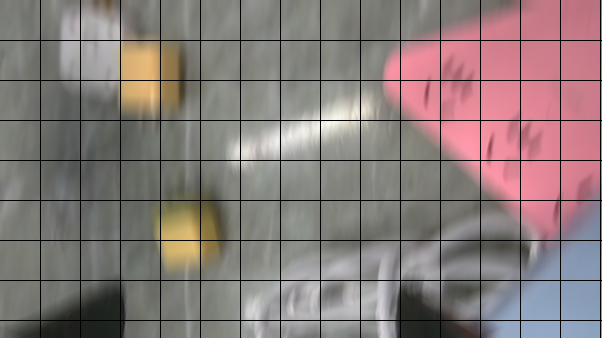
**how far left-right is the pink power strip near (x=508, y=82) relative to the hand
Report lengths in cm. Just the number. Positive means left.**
-11.1

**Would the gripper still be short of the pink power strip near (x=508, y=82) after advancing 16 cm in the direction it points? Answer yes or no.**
no

